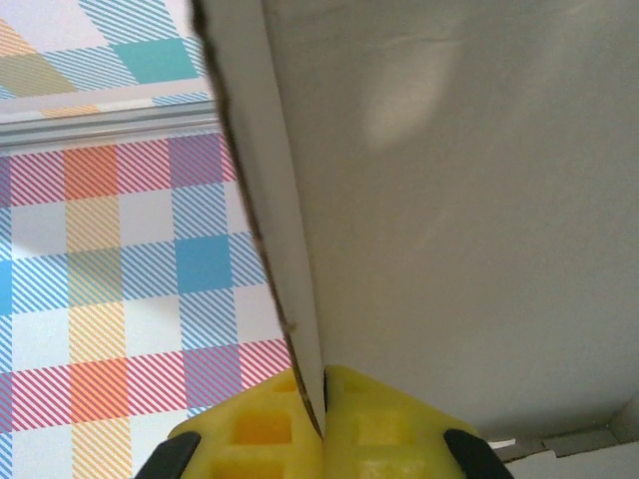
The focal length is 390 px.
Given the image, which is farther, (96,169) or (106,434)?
(96,169)

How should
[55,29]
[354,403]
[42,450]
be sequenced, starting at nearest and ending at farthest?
[354,403]
[55,29]
[42,450]

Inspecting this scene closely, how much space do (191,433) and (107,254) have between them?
0.649 metres

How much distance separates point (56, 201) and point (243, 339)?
387mm

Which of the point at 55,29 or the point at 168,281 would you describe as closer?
the point at 55,29

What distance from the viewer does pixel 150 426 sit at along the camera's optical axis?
590 millimetres

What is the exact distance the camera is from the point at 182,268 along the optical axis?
2.062ft

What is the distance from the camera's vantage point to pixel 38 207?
2.106 ft

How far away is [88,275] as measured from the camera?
625mm

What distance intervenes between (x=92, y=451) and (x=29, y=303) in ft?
0.820

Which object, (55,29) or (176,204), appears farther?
(176,204)

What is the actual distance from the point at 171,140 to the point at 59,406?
455 millimetres

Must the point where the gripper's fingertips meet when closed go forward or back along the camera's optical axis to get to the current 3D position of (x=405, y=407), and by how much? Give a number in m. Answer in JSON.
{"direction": "back", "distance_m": 0.022}

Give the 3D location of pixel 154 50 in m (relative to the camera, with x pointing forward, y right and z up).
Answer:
(0.511, -0.211, 0.250)

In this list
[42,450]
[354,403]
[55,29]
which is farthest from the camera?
[42,450]

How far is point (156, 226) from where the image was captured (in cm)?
63.9

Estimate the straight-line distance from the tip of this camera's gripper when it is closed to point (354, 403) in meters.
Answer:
0.021

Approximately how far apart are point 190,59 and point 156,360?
448 mm

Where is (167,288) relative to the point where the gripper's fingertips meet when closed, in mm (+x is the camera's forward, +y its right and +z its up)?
(530, -237, -41)

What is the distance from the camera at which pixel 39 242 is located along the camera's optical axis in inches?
24.92

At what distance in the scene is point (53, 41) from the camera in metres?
0.477

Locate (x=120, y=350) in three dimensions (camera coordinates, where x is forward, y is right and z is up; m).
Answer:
(0.608, -0.303, -0.171)

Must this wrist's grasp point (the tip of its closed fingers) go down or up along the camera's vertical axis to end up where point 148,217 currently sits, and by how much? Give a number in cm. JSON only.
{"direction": "up", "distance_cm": 7.4}

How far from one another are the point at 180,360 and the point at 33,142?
44.4 centimetres

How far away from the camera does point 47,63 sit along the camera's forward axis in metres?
0.515

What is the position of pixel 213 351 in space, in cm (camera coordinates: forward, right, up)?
(60.8, -15.8, -17.2)

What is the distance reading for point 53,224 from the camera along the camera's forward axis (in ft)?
2.093
